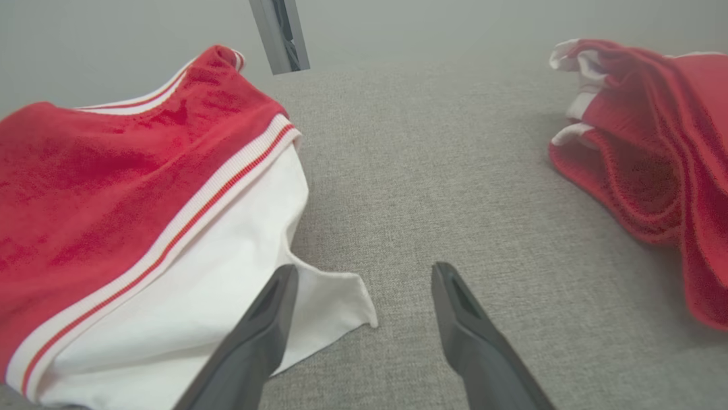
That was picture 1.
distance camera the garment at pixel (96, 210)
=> 14.1 cm
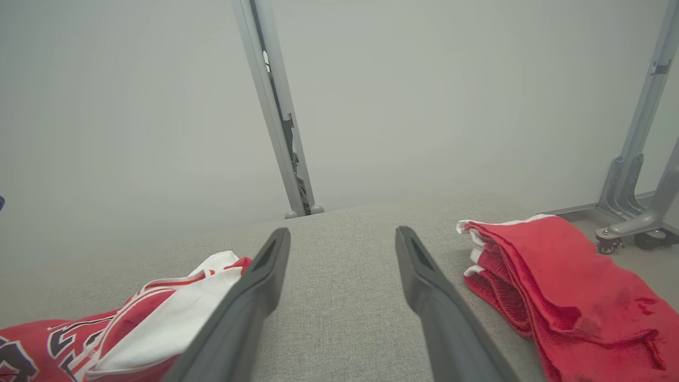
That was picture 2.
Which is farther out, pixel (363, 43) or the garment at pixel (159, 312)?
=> Pixel (363, 43)
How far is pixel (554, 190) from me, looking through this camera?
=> 79.5 cm
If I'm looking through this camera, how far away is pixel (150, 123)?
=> 61.1 cm
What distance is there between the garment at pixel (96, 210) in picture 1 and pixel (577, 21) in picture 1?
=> 76.1 cm
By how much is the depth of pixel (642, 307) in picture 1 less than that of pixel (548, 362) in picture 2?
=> 3.9 cm
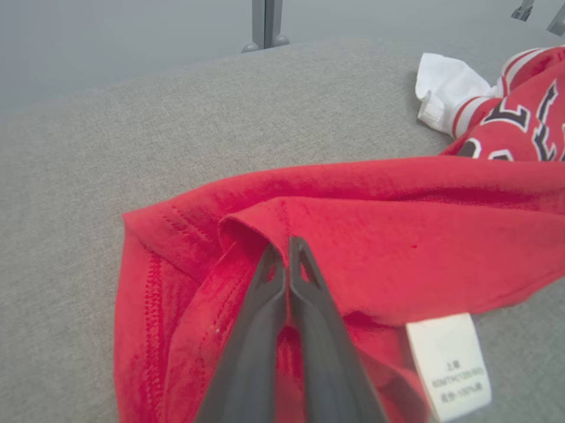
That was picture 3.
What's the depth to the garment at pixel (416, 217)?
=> 12.1 cm
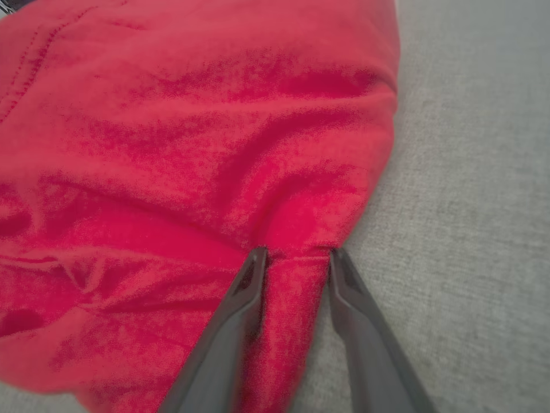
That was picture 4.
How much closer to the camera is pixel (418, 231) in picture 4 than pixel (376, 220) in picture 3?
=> 3.0 cm
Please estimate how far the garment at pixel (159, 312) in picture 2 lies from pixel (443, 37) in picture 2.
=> 71.6 cm
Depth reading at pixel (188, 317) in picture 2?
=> 17.6 cm
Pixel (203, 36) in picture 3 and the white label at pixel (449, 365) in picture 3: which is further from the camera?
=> Pixel (203, 36) in picture 3
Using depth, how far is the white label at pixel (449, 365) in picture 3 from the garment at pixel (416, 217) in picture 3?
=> 5.7 cm
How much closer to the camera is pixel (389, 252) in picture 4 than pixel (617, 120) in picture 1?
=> 6.9 cm
